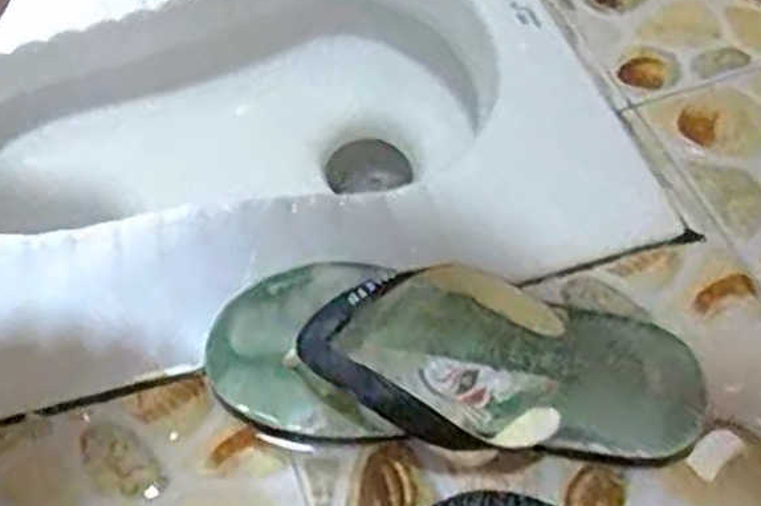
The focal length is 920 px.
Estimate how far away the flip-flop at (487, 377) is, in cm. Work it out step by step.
Edges: (205, 348), (703, 374)
Actual size ≈ 27.9 cm
Size in the image = √((703 - 205)² + (374 - 348)²) = 499 px
Distance from the camera = focal length · actual size / size in the image = 920 · 27.9 / 499 = 51.4 cm
